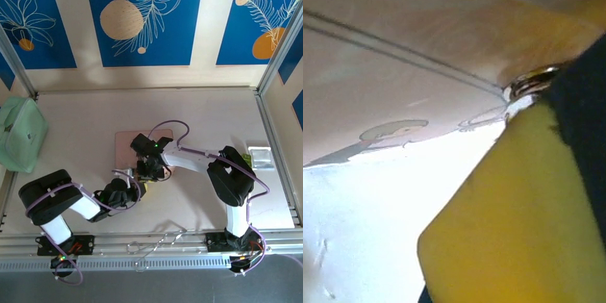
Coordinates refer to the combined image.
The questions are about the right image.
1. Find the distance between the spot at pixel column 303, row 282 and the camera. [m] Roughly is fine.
0.09
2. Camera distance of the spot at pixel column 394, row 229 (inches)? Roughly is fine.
4
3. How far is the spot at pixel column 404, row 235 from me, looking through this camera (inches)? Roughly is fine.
4
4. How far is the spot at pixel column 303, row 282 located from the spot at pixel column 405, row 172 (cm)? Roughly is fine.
4
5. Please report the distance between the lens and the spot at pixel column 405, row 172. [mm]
119
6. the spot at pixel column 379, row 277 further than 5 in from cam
no
